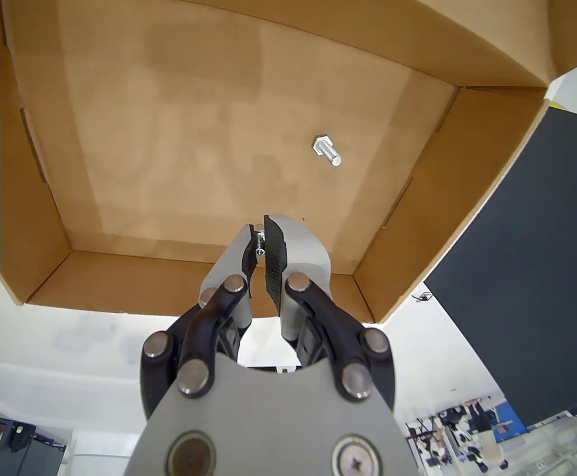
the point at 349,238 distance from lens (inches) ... 8.8
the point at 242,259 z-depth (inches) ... 4.1
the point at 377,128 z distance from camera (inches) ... 6.3
